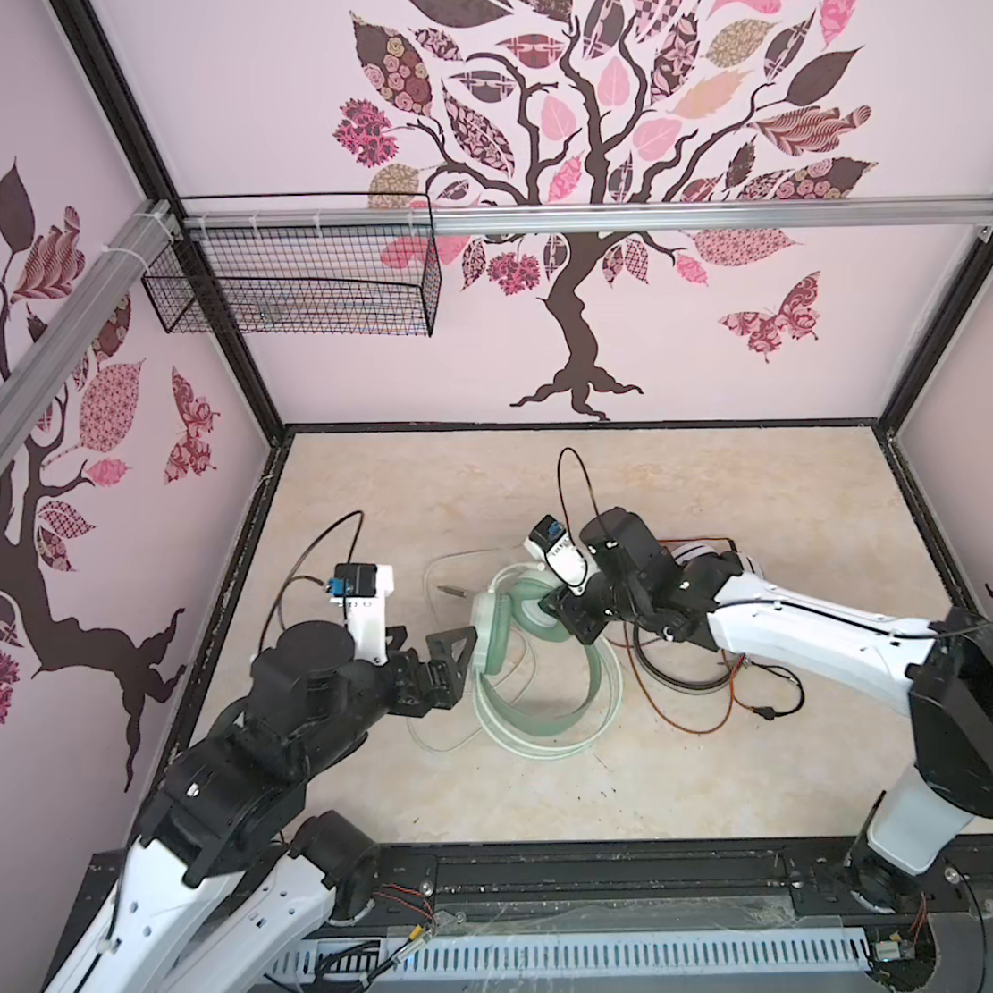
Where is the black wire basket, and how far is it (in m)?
(296, 264), 0.958 m
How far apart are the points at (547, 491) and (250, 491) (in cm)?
54.8
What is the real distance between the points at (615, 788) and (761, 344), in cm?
78.3
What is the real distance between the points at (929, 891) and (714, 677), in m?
0.332
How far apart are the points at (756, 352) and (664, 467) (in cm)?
26.7
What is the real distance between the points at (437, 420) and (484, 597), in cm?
56.5
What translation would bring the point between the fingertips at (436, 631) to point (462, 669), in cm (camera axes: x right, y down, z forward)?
3.6, 2.3, -6.2
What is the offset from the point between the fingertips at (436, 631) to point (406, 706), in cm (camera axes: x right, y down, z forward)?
-1.0, 4.7, -9.5
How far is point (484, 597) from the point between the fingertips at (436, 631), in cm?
11.8
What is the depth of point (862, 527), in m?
1.093
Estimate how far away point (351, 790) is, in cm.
83.1
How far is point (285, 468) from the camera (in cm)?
118.0
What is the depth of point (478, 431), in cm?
124.0
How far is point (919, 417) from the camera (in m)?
1.211
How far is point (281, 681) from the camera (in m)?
0.458
